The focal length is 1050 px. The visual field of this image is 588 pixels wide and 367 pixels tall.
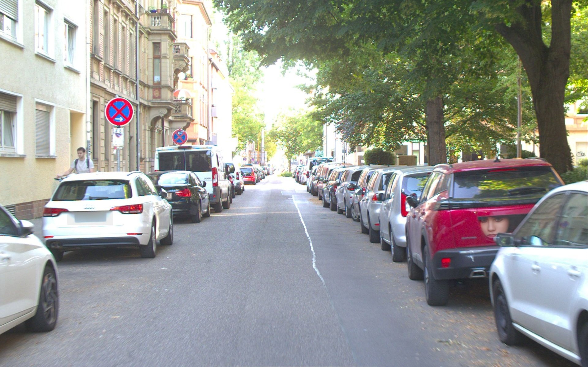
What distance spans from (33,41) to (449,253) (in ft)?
57.7

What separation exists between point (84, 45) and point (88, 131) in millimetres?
2820

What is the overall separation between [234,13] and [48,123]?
6.94 m

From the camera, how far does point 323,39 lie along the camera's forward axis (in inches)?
1138

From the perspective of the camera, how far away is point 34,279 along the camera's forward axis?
9.03m

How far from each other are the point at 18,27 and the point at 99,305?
49.6 feet

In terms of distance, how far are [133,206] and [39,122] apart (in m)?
11.1

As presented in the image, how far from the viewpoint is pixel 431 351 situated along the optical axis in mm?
8792

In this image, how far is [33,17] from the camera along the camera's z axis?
85.4 feet

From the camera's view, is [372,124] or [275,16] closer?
[275,16]

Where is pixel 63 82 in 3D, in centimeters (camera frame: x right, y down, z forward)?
(-645, -273, 2964)

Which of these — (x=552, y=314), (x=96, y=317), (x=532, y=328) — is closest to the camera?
(x=552, y=314)

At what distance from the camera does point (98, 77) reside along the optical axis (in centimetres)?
3442

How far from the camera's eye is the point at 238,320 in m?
10.4

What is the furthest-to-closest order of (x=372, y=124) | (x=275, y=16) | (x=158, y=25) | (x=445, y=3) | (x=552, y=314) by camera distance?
(x=372, y=124), (x=158, y=25), (x=275, y=16), (x=445, y=3), (x=552, y=314)

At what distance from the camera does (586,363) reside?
275 inches

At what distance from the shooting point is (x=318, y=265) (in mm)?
16085

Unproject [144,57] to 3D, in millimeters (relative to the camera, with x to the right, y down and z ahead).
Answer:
(-6599, -5432, 46839)

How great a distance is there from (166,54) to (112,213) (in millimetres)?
38252

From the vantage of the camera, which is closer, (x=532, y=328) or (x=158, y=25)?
(x=532, y=328)

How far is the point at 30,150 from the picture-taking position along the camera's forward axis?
2603 centimetres

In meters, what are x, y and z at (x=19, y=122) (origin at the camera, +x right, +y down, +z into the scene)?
(-6.71, -1.41, 25.80)

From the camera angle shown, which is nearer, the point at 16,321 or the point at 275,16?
the point at 16,321
